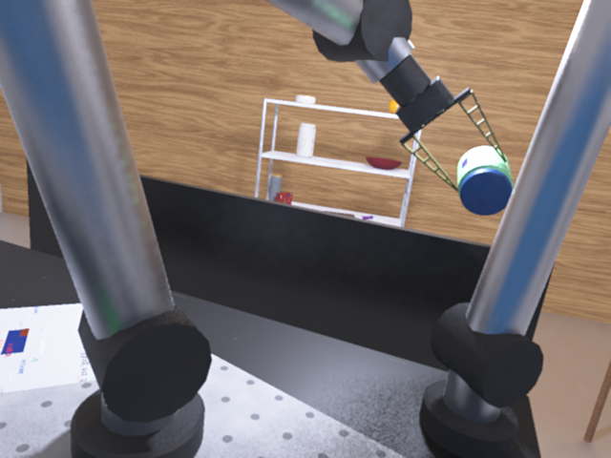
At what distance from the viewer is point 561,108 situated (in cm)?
41.5

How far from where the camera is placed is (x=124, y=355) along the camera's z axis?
346mm

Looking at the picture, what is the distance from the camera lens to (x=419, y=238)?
0.722 m

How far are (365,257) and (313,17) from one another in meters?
0.403

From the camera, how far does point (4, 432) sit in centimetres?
42.3

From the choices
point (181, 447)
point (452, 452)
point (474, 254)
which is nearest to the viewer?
point (181, 447)

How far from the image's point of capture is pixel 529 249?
431 millimetres

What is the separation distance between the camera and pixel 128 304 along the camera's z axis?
1.155ft

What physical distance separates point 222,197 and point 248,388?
1.339 ft

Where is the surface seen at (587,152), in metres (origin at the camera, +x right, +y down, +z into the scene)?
(0.264, -0.072, 0.410)

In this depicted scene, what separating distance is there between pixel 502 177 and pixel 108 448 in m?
0.554

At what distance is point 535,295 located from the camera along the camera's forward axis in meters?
0.441

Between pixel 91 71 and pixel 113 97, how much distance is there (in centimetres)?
2.5

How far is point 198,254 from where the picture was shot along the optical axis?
2.909 feet

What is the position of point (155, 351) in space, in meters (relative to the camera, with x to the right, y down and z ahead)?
(-0.124, 0.101, 0.360)

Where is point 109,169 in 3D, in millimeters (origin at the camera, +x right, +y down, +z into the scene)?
(-141, -43, 316)

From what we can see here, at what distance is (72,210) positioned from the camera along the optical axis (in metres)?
0.314

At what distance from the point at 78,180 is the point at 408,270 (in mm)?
556

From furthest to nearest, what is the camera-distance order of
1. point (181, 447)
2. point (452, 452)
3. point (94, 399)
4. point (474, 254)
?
point (474, 254) → point (452, 452) → point (94, 399) → point (181, 447)

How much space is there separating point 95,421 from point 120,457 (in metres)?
0.053

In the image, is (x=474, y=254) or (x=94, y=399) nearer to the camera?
(x=94, y=399)

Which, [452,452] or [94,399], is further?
[452,452]
